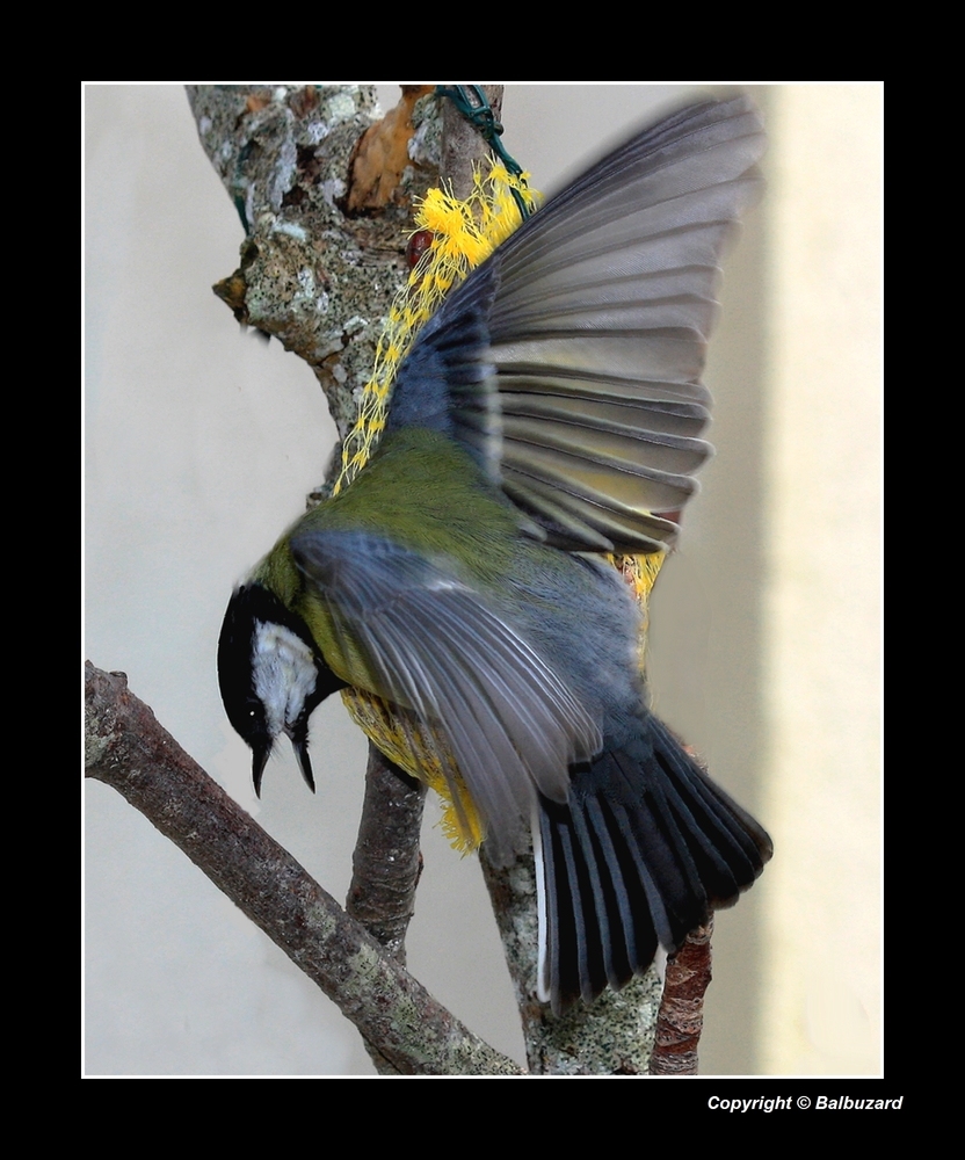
Q: what length is the bird
Tell me briefly.
A: Lengthwise, the bird comes in at around 0.131 m.
Q: So how far away from us is the green plastic tie in this picture? Tell me briefly.
A: The camera sees the green plastic tie at a depth of 0.301 m.
Q: Distance of the bird from the lens? Tell me briefly.
A: The bird lies at roughly 0.262 m from the camera.
